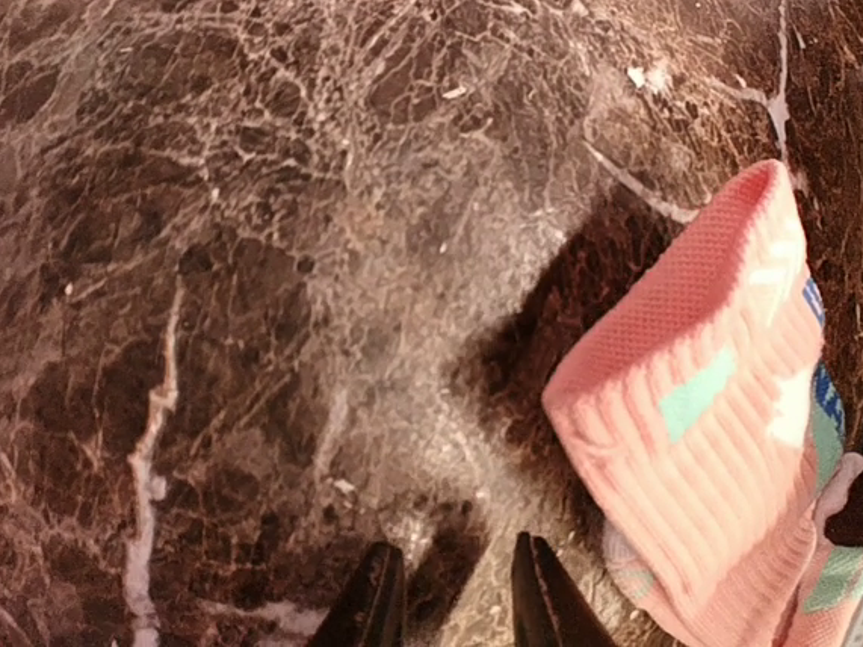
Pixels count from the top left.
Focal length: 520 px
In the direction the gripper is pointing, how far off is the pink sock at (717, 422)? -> Roughly 1.3 cm.
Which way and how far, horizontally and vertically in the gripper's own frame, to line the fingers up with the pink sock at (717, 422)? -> 5.3 cm right, then 2.0 cm up.
